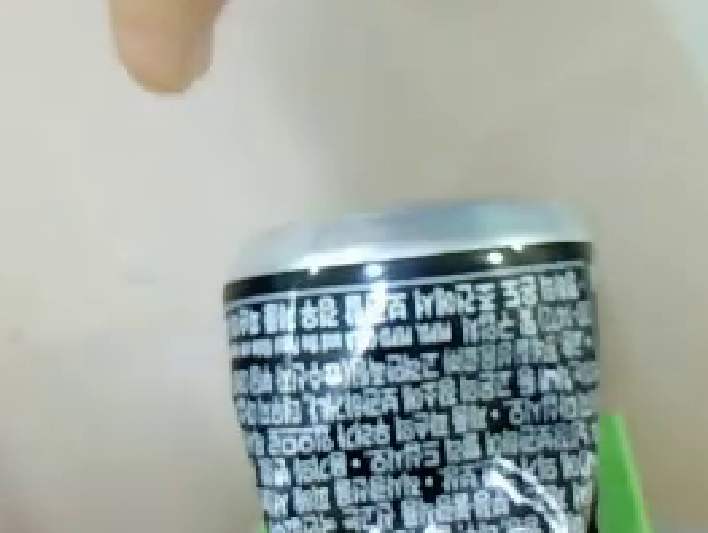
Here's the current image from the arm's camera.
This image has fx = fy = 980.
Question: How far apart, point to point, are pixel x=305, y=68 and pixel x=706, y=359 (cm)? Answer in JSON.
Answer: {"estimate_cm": 9.7}

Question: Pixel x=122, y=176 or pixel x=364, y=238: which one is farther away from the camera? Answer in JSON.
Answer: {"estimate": "pixel x=122, y=176"}

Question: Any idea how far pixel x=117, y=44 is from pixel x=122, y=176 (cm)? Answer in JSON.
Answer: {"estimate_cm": 2.8}

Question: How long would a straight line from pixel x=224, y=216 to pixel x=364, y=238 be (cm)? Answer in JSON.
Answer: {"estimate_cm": 8.0}

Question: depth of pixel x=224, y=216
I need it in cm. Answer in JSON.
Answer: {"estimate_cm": 18.8}

